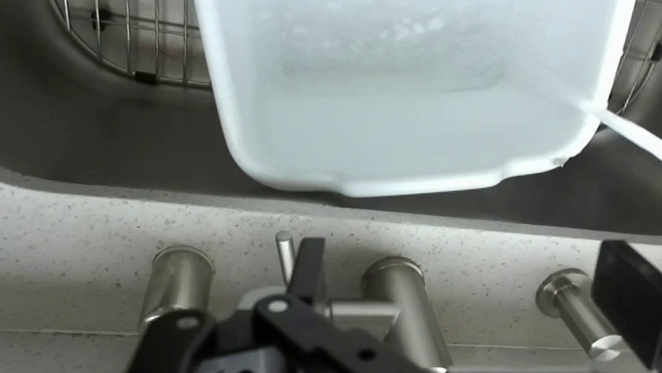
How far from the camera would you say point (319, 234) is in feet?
1.276

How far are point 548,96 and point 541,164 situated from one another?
3.02 inches

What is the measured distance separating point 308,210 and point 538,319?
9.59 inches

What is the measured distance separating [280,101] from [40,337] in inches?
11.19

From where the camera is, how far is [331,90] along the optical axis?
0.528 meters

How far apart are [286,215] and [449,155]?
0.491 ft

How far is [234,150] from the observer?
0.392 m

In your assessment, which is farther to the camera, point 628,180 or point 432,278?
point 628,180

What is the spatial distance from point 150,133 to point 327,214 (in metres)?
0.200

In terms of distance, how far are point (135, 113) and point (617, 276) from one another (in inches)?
18.51

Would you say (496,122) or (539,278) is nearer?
(539,278)

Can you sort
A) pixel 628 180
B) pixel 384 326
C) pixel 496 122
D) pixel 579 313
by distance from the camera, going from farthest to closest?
pixel 628 180, pixel 496 122, pixel 579 313, pixel 384 326

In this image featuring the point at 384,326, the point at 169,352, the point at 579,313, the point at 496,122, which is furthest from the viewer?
the point at 496,122

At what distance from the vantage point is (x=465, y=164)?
41.1 cm

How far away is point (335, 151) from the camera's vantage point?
42.8cm

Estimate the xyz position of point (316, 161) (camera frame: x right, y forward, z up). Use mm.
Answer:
(-12, 413, 21)

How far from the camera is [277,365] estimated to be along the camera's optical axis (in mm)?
113

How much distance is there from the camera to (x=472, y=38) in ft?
1.761

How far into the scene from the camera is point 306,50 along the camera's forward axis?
531 mm

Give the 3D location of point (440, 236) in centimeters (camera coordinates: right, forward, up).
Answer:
(8.9, 40.0, -4.0)

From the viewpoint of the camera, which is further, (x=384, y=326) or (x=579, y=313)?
(x=579, y=313)

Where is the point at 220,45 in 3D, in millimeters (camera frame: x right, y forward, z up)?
(-76, 358, 97)

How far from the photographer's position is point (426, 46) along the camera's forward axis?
538 mm
